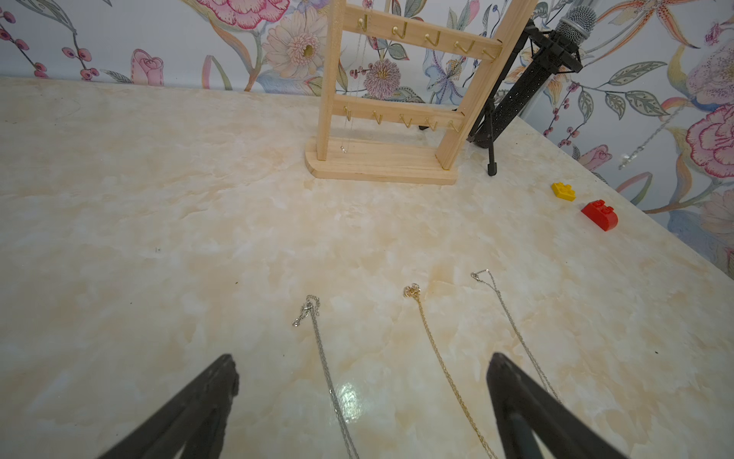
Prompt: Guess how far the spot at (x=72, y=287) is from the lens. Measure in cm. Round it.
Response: 21 cm

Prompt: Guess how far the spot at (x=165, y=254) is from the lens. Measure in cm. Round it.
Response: 25 cm

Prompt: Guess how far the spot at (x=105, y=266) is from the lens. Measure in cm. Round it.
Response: 23 cm

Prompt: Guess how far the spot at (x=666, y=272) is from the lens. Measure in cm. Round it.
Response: 40 cm

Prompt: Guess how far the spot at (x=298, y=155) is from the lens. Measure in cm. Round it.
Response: 39 cm

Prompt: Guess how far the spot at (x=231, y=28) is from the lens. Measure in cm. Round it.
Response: 45 cm

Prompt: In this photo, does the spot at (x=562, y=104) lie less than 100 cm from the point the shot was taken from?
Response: yes

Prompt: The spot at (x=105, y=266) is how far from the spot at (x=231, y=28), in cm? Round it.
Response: 41 cm

